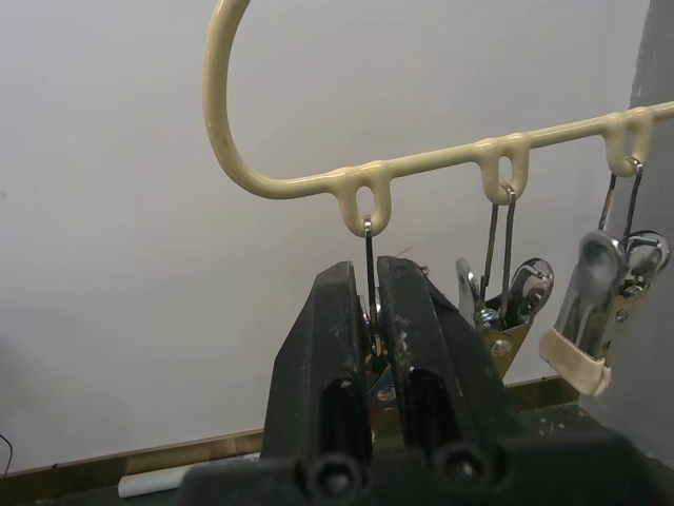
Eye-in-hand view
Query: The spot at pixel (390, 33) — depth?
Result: Somewhere near 0.661 metres.
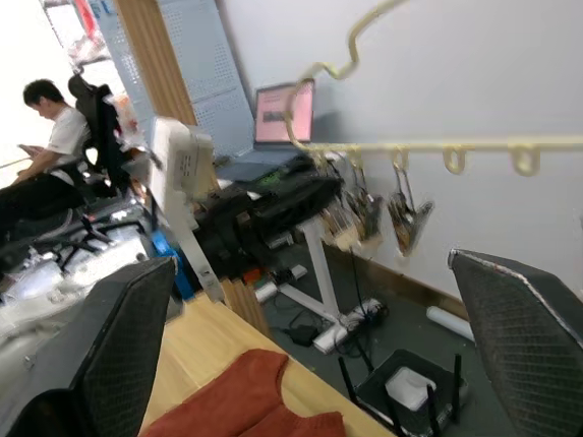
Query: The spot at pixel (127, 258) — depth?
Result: Somewhere near 0.251 metres.
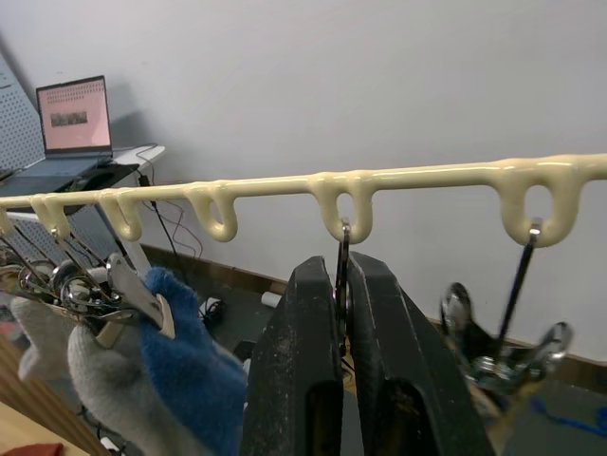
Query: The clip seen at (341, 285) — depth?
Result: Somewhere near 0.096 metres.
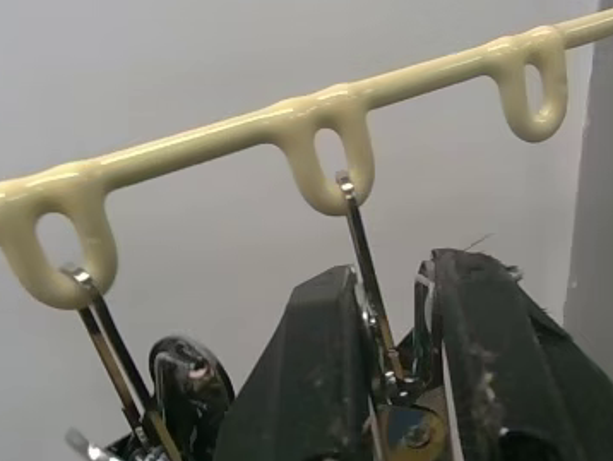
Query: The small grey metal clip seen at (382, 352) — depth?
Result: Somewhere near 0.099 metres.
